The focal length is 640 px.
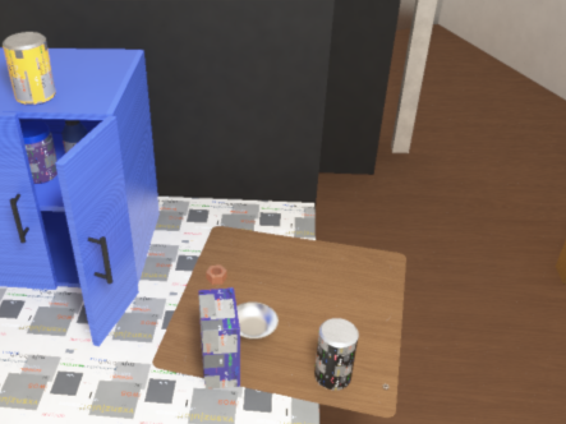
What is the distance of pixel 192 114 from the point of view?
1583 mm

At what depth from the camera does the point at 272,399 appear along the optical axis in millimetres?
1138

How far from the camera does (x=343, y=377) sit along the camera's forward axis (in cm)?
113.9

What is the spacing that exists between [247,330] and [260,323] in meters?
0.03

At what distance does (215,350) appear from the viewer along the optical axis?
1.08 metres

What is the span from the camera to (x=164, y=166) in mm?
1676

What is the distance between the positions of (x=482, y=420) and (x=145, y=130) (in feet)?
4.16

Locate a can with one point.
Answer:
(30,68)

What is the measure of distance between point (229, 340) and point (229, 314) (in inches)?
1.68

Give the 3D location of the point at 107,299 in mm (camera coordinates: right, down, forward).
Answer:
(-335, 168, 1196)

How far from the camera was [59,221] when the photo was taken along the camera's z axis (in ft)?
4.91

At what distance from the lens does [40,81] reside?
1.08m

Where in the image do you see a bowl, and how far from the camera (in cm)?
(256, 319), 128.3 cm

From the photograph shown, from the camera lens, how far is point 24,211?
1.20 meters

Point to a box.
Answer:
(220, 337)

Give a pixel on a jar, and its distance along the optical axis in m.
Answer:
(40, 151), 1.220 m

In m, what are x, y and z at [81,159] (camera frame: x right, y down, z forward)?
(-0.324, -0.086, 1.000)
